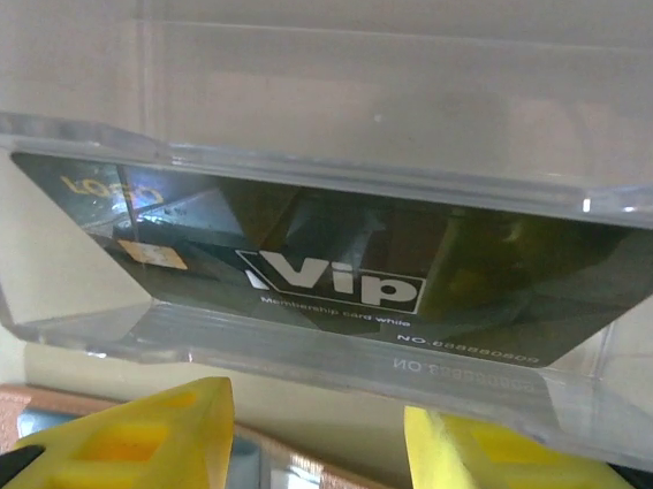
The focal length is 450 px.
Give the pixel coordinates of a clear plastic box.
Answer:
(293, 193)

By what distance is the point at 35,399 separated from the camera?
0.426 feet

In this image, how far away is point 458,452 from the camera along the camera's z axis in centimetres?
6.4

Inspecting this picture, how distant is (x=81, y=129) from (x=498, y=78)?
95mm

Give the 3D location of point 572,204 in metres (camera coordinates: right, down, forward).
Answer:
(0.049, -0.008, 0.090)

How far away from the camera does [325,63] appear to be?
0.303ft

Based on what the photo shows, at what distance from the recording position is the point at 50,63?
0.341 feet

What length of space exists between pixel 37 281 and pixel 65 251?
1.4cm

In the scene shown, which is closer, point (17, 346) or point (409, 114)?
point (409, 114)

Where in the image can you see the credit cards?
(327,274)

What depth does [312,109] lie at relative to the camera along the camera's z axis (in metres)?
0.096

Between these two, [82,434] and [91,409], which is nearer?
[82,434]

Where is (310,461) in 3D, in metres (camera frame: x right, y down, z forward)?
(-0.004, 0.056, 0.117)

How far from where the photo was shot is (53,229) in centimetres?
11.8

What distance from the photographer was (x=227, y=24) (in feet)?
0.307

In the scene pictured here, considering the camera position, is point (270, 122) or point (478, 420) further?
point (270, 122)

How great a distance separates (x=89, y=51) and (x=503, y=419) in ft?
0.374

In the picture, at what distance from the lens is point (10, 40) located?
104 mm
